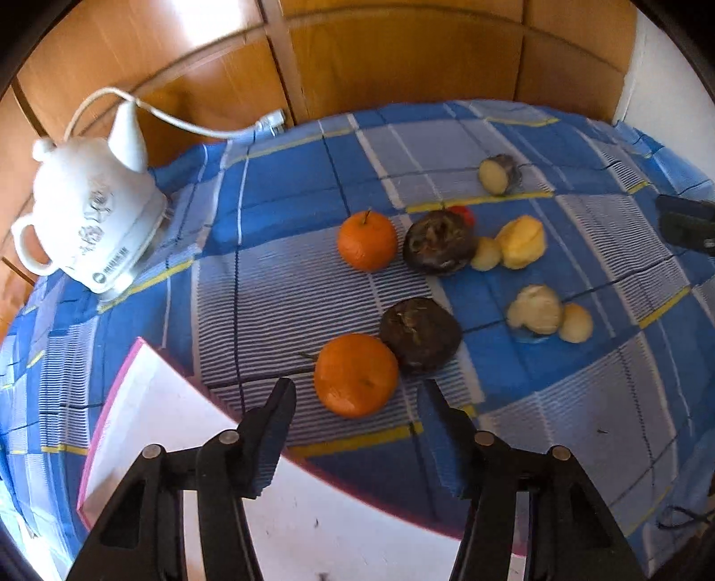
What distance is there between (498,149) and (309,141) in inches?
8.66

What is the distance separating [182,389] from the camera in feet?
0.51

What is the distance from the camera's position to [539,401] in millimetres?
134

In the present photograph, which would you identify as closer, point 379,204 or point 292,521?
point 292,521

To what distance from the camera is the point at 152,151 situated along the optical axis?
274 millimetres

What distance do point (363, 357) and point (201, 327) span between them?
12.8cm

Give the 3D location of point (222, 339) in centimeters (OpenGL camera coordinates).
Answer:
(-9.1, -1.9, -17.1)

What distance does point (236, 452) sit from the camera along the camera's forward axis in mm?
66

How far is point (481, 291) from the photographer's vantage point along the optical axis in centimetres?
17.2

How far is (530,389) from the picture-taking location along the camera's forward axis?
0.14 meters

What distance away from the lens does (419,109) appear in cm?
29.0

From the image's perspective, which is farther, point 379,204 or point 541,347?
point 379,204

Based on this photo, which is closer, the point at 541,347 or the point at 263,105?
the point at 541,347

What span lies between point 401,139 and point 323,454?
306 millimetres

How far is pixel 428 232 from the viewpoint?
16.2cm

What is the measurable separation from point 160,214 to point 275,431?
284mm

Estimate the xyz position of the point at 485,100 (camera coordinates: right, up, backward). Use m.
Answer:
(0.210, 0.344, -0.310)

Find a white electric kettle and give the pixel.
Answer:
(90, 215)
